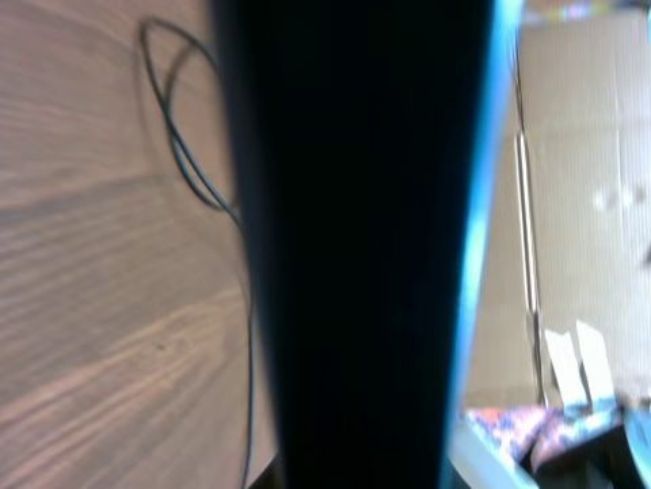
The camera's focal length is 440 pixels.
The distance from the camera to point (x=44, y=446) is 25.1 centimetres.
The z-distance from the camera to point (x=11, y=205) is 25.0 centimetres.
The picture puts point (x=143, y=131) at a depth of 37.1 centimetres.
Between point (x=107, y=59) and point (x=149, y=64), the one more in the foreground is point (x=107, y=59).
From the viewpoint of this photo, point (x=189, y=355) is 39.8 centimetres away.
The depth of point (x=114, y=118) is 34.0 centimetres.
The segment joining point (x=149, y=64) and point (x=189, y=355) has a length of 25.2 centimetres.
